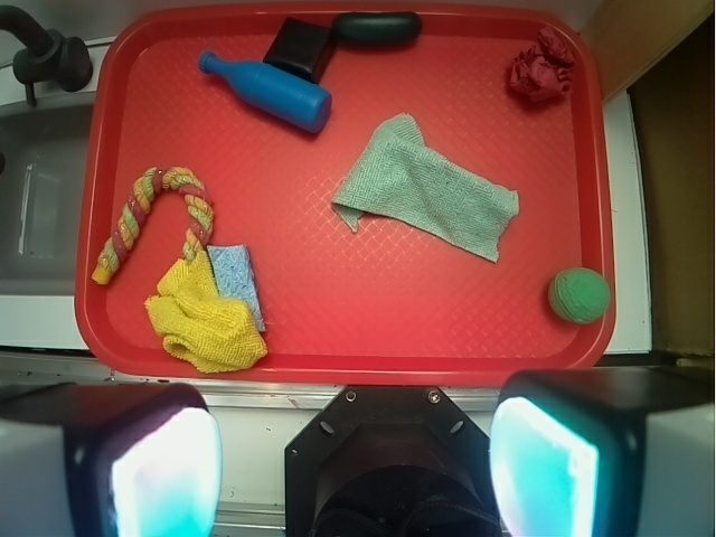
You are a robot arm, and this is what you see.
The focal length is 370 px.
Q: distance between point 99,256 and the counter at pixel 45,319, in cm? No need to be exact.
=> 8 cm
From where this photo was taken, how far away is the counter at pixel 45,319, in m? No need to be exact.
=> 0.29 m
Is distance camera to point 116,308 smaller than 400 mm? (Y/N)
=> Y
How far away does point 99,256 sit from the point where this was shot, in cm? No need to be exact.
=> 28 cm
